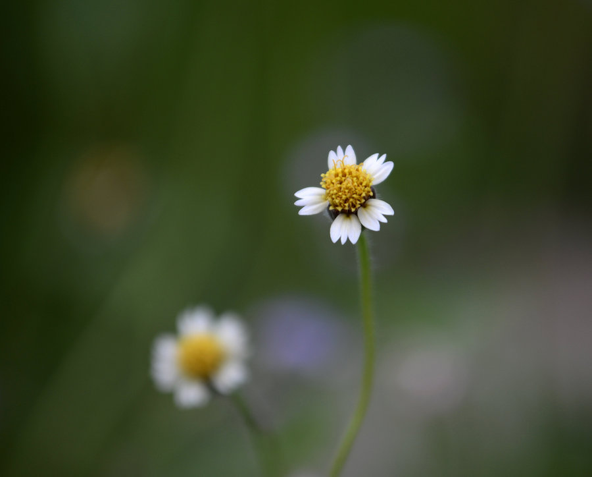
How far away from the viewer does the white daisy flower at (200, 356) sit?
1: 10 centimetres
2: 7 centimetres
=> 1
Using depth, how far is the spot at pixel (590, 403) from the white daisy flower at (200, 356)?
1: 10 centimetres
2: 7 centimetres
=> 2
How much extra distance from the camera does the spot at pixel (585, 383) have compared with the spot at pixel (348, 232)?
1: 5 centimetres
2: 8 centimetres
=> 1
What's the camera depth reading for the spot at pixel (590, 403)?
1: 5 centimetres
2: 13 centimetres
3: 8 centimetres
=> 2
